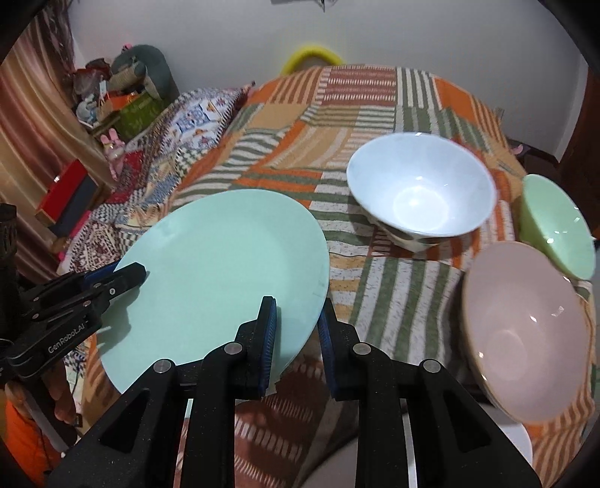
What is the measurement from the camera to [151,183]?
559mm

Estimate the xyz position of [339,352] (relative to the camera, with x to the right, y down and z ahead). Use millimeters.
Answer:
(16, 37, 77)

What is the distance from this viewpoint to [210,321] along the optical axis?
0.445ft

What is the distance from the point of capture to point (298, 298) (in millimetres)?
120

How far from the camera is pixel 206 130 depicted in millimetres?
530

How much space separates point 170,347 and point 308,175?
24.2 cm

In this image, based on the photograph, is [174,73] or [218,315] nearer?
[218,315]

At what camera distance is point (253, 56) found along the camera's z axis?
3.214 ft

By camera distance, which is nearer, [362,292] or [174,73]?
[362,292]

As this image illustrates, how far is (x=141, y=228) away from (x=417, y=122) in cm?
63.9

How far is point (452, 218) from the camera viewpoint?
188mm

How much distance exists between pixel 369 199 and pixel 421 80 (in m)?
0.503

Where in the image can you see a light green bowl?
(559,225)

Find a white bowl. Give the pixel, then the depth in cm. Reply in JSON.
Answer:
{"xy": [422, 186], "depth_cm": 21.9}

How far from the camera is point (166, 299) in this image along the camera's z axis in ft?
0.495

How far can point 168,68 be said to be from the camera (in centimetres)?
94.5

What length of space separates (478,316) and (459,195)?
0.425 ft

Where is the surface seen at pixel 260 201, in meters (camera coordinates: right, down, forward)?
(-0.025, -0.036, 0.171)

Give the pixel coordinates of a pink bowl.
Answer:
[525, 330]

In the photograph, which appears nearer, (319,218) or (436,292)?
(436,292)
